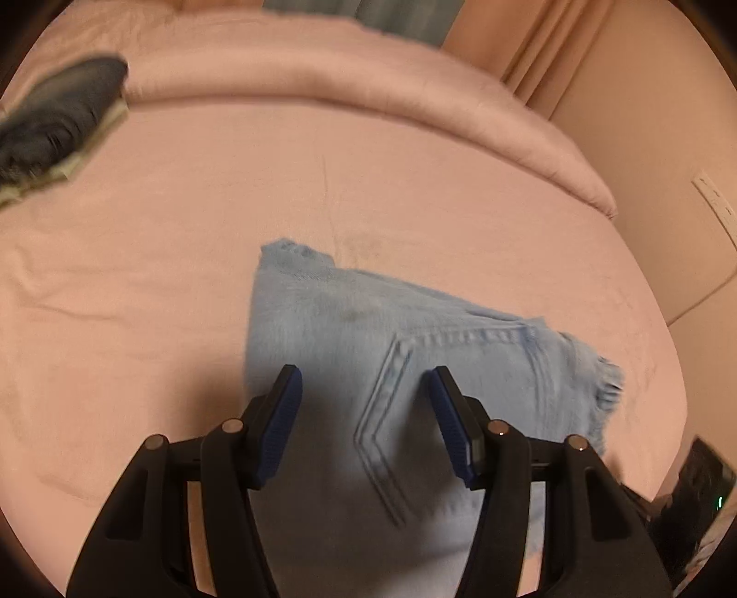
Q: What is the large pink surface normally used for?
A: Sleeping or resting
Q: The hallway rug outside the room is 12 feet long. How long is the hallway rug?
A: 12 feet
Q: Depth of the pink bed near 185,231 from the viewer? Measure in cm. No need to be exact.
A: 16cm
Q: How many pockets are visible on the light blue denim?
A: There is one pocket visible.
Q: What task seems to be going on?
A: Folding clothes on a bed
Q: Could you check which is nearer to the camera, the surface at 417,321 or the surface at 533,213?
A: the surface at 417,321
